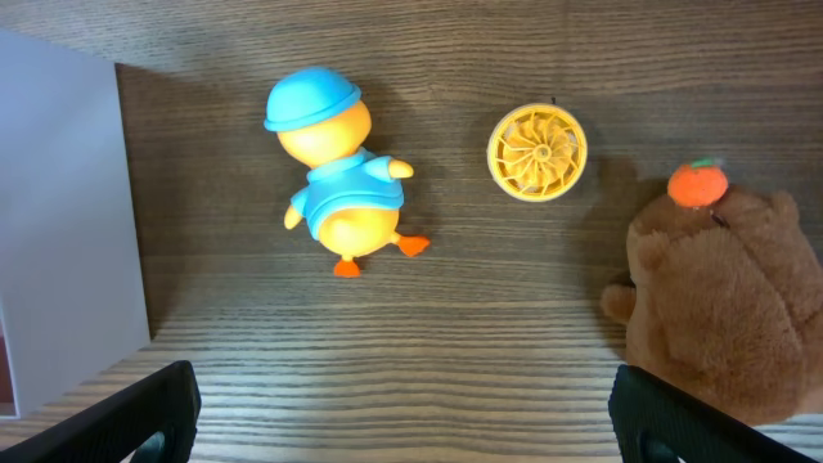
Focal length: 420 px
Q: How far do the fingertips need to slide left or right to match up with the yellow disc at (538, 148)?
A: Right by 68mm
Q: Is the yellow toy at (350, 201) left or right of the gripper, and by how much?
A: Left by 30mm
Q: Please estimate how far the yellow disc at (538, 148) lies ahead of the gripper tips along its pointing axis.
A: 145mm
Q: Tell me the gap between the fingertips and the brown plush toy at (718, 309).
A: 156mm
